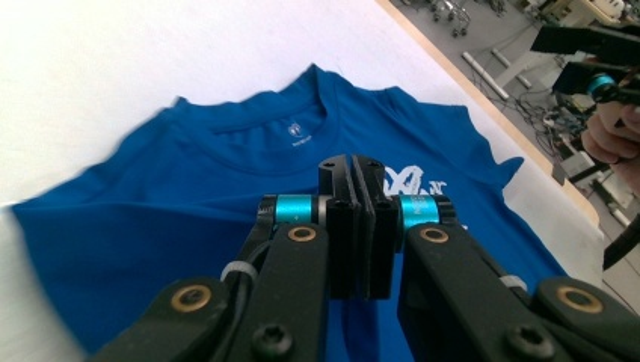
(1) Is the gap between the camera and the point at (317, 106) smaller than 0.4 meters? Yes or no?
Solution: yes
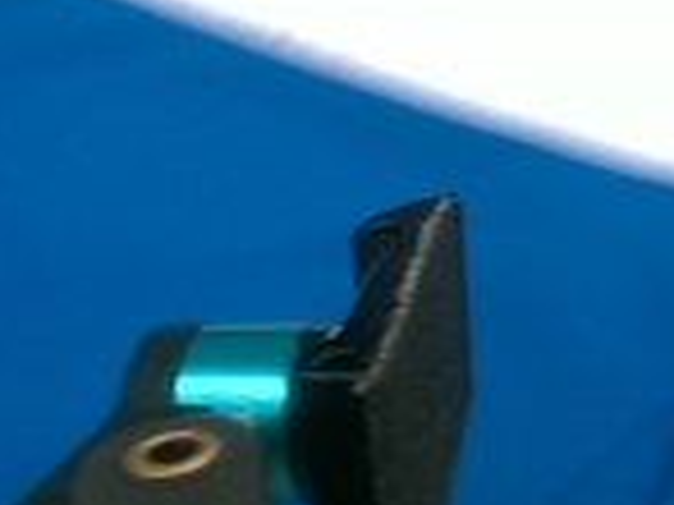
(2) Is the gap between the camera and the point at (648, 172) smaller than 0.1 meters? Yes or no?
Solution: no
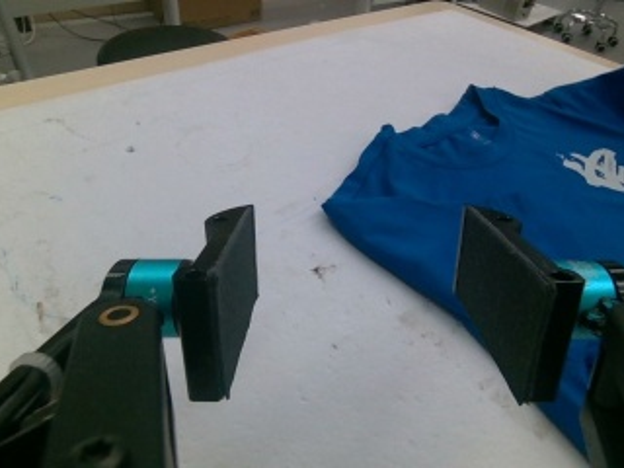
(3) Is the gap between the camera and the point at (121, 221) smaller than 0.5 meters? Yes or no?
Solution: yes
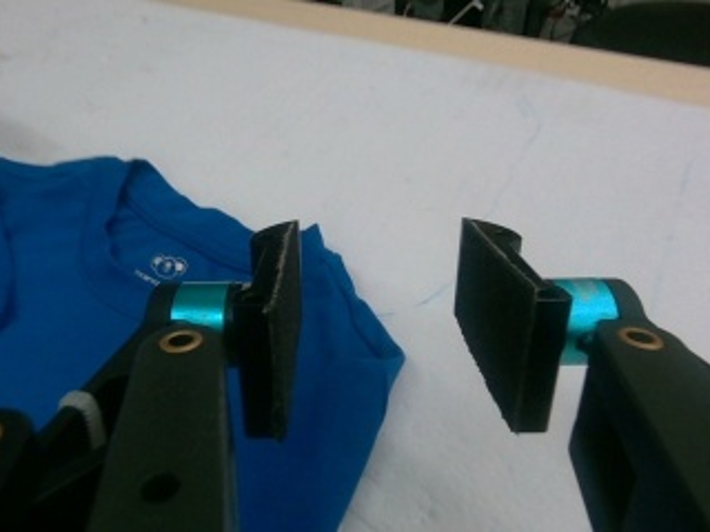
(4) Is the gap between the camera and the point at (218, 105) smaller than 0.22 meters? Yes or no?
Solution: no
